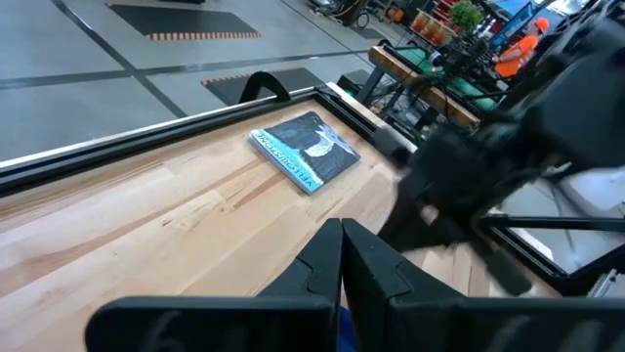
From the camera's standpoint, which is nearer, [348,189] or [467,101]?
[348,189]

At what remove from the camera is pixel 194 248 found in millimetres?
364

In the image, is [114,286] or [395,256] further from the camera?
[114,286]

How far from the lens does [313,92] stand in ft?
2.667

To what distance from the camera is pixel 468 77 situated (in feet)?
6.437

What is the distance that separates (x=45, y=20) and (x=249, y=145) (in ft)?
7.905

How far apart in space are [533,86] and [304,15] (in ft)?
17.981

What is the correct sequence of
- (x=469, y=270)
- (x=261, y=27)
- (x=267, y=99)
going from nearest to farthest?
(x=469, y=270)
(x=267, y=99)
(x=261, y=27)

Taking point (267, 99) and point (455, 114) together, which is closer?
point (267, 99)

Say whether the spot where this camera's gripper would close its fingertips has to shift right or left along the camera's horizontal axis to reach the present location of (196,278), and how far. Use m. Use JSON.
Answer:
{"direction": "left", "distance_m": 0.137}

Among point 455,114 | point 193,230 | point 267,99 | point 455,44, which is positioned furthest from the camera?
point 455,44

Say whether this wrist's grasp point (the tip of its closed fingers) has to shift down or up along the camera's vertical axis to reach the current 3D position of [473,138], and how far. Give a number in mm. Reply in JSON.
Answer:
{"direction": "up", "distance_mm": 53}

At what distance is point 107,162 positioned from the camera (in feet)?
1.272

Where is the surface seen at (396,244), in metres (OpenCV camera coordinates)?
(0.076, 0.061, 0.291)

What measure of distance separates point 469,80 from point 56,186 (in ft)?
7.052

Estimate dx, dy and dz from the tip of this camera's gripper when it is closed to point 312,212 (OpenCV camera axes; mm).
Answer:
(-13, 35, 395)

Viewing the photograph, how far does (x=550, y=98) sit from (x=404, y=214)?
138mm

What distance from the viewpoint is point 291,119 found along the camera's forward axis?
66.7cm

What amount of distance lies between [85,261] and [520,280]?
1.234ft

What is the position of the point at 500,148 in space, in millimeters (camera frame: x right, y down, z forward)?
(143, -24, 242)

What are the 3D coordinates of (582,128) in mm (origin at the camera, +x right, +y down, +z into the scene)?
(155, -29, 181)

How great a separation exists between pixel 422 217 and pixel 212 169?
1.037 feet

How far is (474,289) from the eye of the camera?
55.8 centimetres

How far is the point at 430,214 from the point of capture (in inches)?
10.53

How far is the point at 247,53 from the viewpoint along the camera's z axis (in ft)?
10.144

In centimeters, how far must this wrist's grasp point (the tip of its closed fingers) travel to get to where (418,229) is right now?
18.8

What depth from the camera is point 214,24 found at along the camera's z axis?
3233 mm
